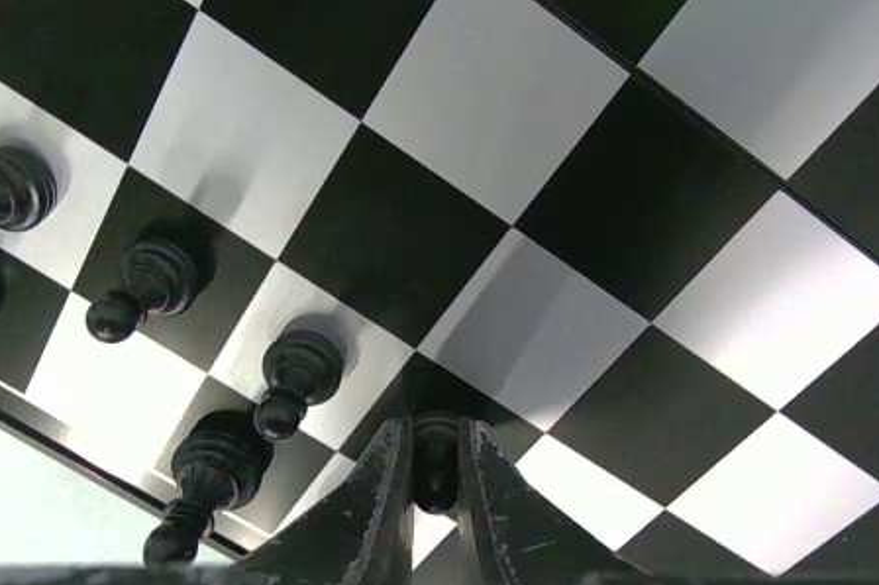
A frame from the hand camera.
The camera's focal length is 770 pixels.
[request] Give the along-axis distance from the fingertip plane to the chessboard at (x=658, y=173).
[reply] Roughly 2.1 cm
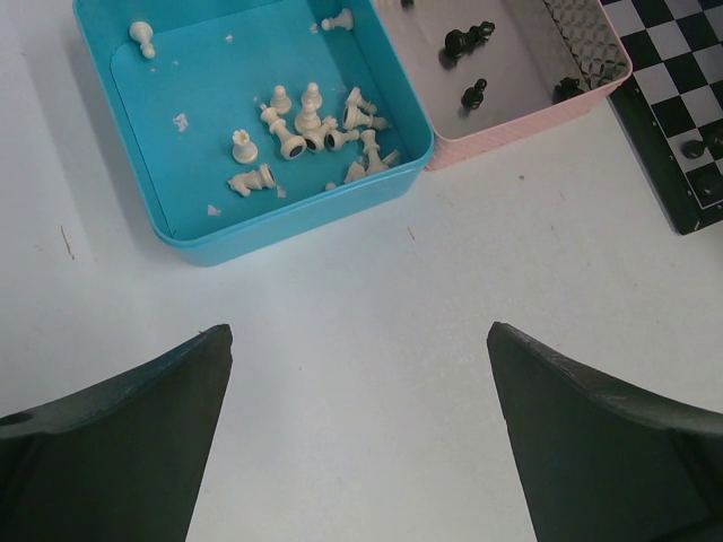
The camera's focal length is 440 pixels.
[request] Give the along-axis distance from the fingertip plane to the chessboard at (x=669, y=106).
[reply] Roughly 25.9 cm
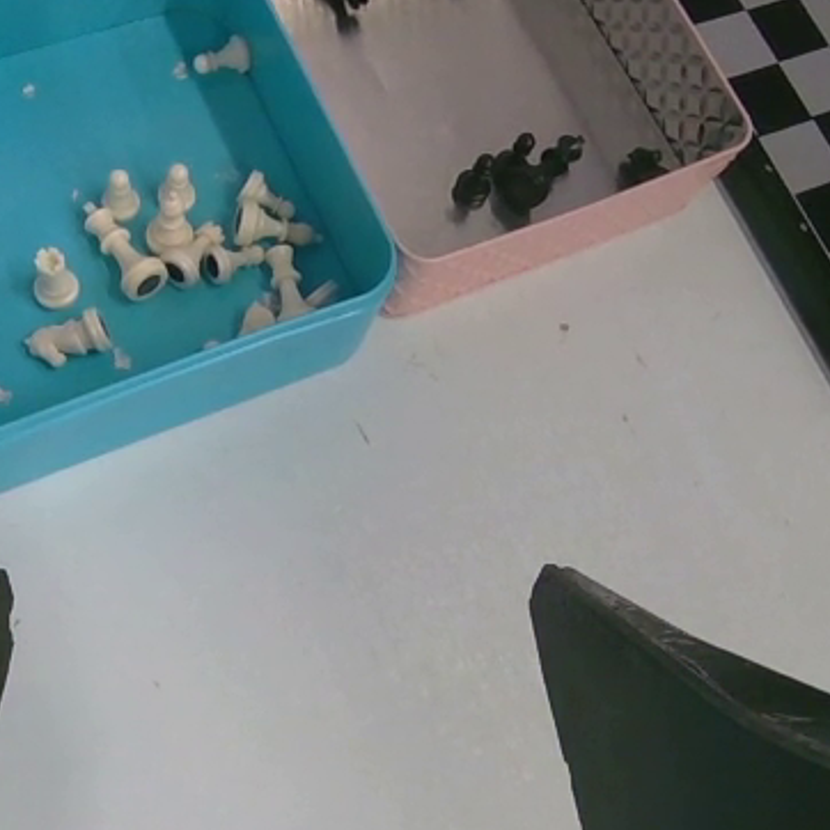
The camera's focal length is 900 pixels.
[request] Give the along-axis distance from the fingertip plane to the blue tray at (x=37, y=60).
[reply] Roughly 30.3 cm
